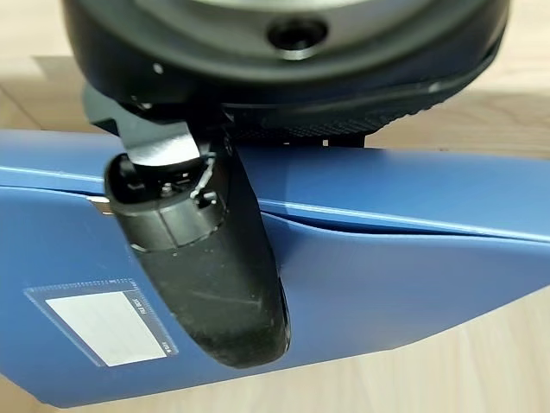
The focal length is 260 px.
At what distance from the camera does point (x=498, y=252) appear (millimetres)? 77
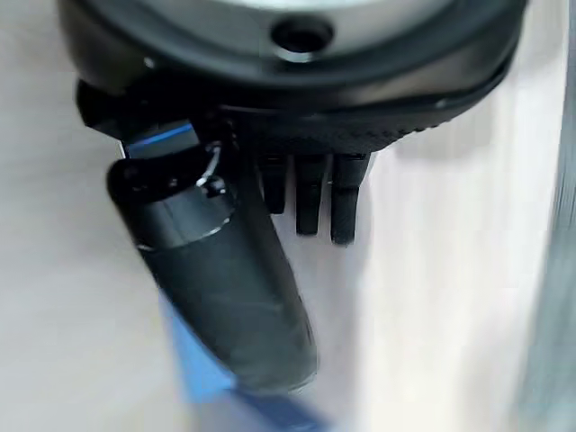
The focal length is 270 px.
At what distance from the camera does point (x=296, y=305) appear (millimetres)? 77
